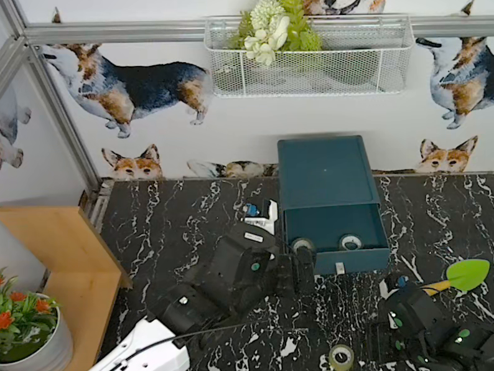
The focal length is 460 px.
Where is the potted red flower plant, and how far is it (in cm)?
(28, 337), 78.1 cm
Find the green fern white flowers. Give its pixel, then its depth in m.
(270, 27), 0.809 m
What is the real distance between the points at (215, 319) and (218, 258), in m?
0.071
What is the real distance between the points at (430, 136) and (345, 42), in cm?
38.5
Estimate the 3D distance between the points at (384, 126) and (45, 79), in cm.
78.1
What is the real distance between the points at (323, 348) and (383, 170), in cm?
55.7
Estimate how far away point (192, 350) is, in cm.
51.3
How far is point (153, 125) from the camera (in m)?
1.144
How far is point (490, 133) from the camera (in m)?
1.180
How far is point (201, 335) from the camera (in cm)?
51.2
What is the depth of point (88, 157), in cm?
119.3
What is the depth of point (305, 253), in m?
0.675
